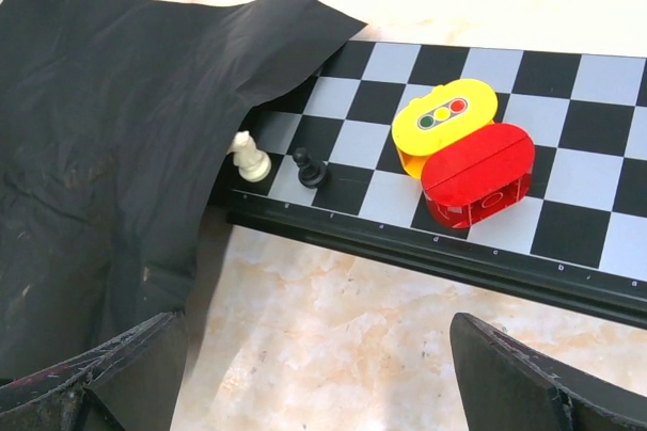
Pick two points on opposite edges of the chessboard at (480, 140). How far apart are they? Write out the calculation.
Real span ≈ 16.0 cm
Opposite edges: (457, 280), (495, 49)
Apparent span = √((495 − 457)² + (280 − 49)²) = 234 px
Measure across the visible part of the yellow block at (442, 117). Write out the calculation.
Real span ≈ 6.6 cm
Opposite edges: (397, 152), (487, 84)
Apparent span = √((487 − 397)² + (152 − 84)²) = 113 px
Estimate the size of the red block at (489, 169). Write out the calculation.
Real span ≈ 6.4 cm
Opposite edges: (427, 201), (534, 147)
Apparent span = √((534 − 427)² + (201 − 147)²) = 120 px
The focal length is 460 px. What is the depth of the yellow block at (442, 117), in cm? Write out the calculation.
Depth = focal length × real span ÷ apparent span = 460 × 6.6 ÷ 113 = 26.9 cm
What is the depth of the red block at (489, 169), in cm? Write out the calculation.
Depth = focal length × real span ÷ apparent span = 460 × 6.4 ÷ 120 = 24.5 cm
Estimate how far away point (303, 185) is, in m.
0.322
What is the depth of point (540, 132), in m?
0.285
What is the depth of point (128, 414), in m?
0.104
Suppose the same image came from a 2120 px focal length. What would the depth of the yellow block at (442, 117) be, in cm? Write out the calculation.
Depth = focal length × real span ÷ apparent span = 2120 × 6.6 ÷ 113 = 123.8 cm
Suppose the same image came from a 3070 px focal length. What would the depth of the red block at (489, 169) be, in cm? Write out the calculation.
Depth = focal length × real span ÷ apparent span = 3070 × 6.4 ÷ 120 = 163.7 cm
